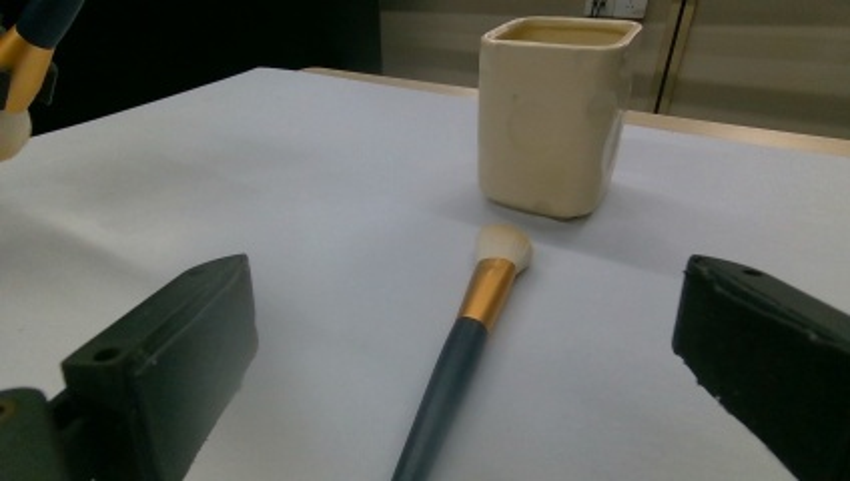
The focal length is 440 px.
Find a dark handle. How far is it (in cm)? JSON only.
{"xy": [468, 335], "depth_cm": 19.4}
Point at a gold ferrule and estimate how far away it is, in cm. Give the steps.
Pixel: (488, 291)
Opposite edges: (469, 283), (506, 299)
Size in pixels = √((506 - 469)² + (299 - 283)²) = 40 px
Actual size ≈ 2.0 cm
Distance from the camera = focal length × actual size / size in pixels = 440 × 2.0 / 40 = 22.0 cm
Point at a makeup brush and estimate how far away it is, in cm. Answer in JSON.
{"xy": [504, 253], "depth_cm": 23.5}
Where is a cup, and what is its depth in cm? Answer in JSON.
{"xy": [554, 61], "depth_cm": 22.9}
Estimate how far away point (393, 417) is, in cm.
17.8
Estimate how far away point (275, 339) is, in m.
0.217
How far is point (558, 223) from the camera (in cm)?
28.6
